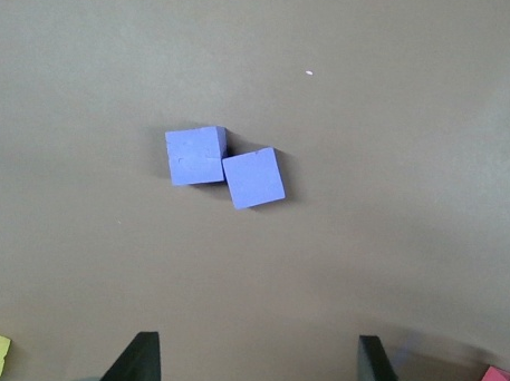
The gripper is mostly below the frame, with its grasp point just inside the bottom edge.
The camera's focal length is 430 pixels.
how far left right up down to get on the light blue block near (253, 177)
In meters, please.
About 0.026 metres to the left and 0.061 metres up.
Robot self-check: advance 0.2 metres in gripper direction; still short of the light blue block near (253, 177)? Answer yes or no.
Yes
